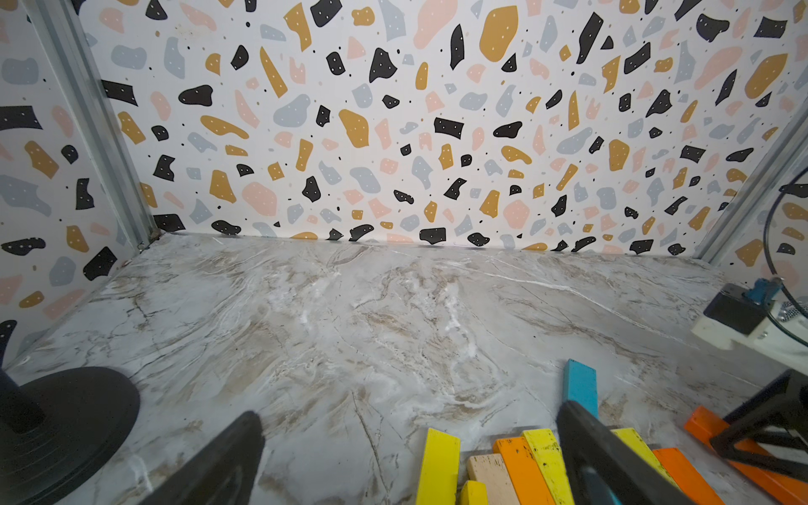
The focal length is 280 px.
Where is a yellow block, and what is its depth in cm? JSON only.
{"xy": [442, 451], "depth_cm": 24.2}
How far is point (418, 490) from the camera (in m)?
0.230
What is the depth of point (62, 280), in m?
0.385
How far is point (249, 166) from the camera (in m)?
0.481
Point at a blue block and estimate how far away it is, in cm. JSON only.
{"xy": [579, 376], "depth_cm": 32.2}
